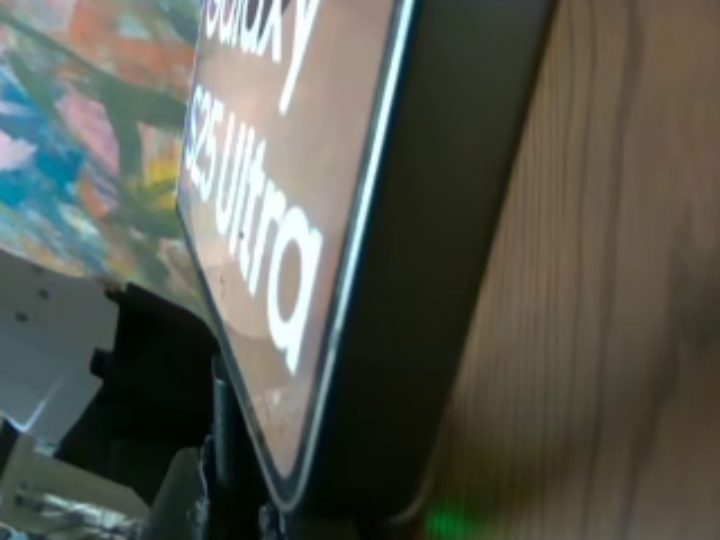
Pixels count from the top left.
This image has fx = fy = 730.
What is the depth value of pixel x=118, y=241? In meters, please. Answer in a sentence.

The range from the camera to pixel x=118, y=241 is 1.455 metres.

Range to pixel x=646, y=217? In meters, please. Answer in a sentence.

The estimated depth of pixel x=646, y=217 from the camera is 0.328 metres.

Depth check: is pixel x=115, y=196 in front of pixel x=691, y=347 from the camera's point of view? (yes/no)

no

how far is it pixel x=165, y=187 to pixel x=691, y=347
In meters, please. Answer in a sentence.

The vector from pixel x=165, y=187 to pixel x=691, y=347 has a length of 1.084 metres.

